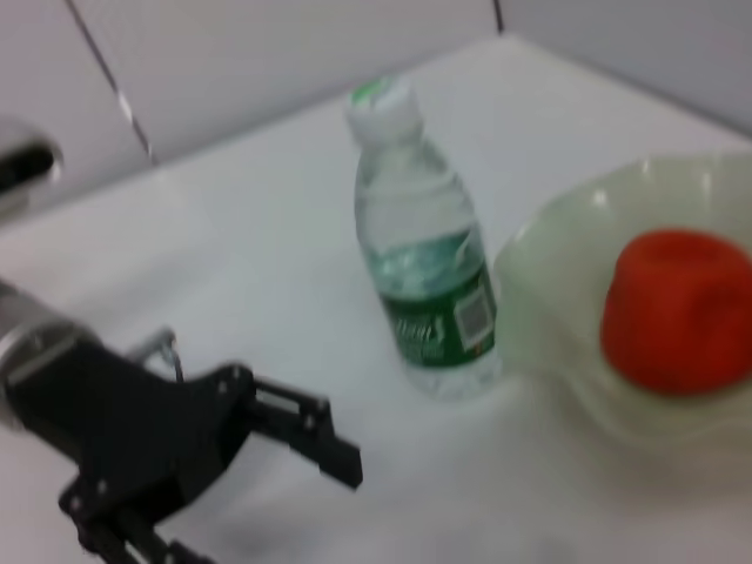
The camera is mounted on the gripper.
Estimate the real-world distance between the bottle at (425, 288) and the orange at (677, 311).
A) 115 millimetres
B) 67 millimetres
A
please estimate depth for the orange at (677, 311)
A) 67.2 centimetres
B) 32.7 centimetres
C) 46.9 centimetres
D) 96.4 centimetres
B
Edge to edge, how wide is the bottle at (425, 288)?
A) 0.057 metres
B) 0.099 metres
A
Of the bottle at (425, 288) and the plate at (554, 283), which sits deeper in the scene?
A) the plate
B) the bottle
A
